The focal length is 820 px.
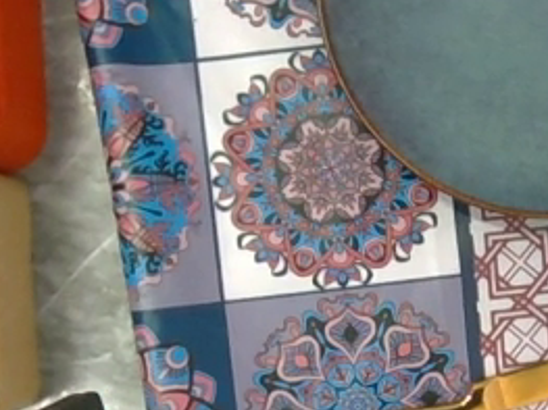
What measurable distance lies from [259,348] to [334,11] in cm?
16.0

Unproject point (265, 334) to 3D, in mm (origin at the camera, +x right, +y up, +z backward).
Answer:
(-4, -63, -396)

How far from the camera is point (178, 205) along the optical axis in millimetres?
398

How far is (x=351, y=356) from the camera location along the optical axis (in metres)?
0.391

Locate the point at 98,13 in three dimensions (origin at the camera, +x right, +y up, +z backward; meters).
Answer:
(-0.080, 0.087, -0.403)

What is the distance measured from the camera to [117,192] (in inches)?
15.56

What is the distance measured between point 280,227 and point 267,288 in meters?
0.030

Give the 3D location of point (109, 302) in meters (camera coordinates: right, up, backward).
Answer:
(-0.079, -0.048, -0.405)

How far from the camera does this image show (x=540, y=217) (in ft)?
1.200

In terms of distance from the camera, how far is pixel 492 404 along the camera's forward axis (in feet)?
1.248

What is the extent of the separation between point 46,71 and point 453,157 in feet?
0.649

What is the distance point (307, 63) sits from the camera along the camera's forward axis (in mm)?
404

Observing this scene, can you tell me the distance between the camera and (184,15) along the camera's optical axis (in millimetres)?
411

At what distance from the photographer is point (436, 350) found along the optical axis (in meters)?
0.388

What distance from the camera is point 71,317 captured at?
405mm

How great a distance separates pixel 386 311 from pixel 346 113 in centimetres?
9.7

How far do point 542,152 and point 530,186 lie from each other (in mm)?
18

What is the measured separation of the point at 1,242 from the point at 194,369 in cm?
10.3
